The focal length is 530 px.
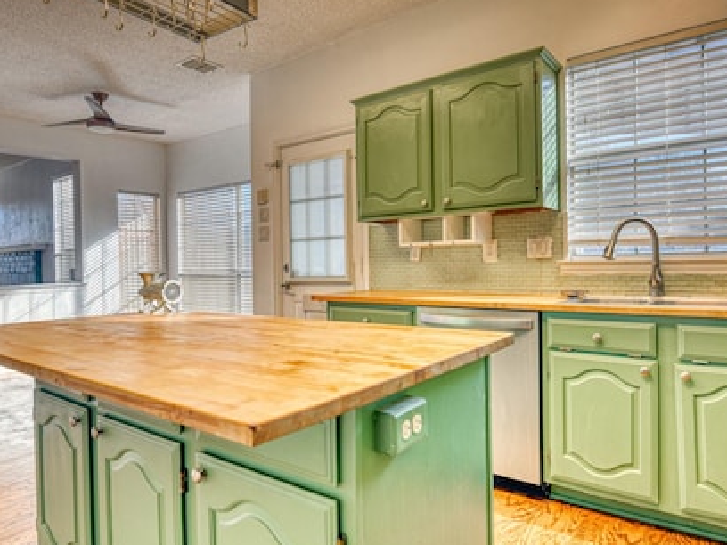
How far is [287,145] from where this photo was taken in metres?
4.29

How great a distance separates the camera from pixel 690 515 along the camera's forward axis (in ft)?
6.96

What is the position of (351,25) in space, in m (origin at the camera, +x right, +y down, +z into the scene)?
(-0.09, -1.75, 3.78)

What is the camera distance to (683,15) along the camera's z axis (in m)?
2.70

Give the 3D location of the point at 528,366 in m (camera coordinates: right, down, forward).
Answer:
(0.74, 0.43, 2.44)

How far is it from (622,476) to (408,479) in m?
1.59

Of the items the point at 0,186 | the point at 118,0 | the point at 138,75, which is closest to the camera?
the point at 118,0

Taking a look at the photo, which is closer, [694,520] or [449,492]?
[449,492]

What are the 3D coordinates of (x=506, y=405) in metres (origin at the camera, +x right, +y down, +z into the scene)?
(0.67, 0.63, 2.52)

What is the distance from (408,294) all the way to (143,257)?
4.79 metres

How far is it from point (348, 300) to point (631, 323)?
1406 mm

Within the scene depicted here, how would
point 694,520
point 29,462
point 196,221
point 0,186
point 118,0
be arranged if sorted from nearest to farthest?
point 118,0
point 694,520
point 29,462
point 196,221
point 0,186

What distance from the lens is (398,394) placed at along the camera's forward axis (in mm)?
1039

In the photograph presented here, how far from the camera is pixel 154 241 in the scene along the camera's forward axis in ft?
22.4

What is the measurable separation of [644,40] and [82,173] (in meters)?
5.73

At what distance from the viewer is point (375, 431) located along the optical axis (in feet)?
3.10

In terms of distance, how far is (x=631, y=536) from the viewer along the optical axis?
2172 mm

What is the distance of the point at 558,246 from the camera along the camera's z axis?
119 inches

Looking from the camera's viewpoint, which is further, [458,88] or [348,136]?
[348,136]

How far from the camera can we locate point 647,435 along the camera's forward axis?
7.14 feet

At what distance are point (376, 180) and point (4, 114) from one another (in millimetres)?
4529

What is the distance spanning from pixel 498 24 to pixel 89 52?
297 centimetres

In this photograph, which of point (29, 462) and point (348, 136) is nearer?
point (29, 462)
